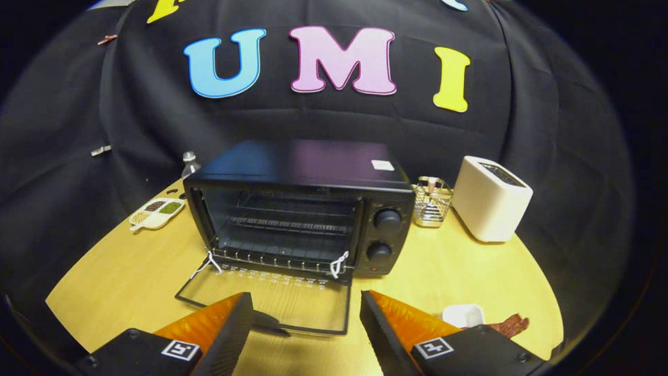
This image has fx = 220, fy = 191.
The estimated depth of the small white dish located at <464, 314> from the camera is 23.0 cm.
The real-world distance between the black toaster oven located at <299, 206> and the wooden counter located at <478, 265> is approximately 40.1 cm.
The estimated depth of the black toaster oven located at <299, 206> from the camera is 44.8 cm.
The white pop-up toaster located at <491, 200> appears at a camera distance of 40.0 cm.
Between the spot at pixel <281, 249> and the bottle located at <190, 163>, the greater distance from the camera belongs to the bottle located at <190, 163>.
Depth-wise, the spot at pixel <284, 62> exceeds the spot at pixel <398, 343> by 55.7 cm.
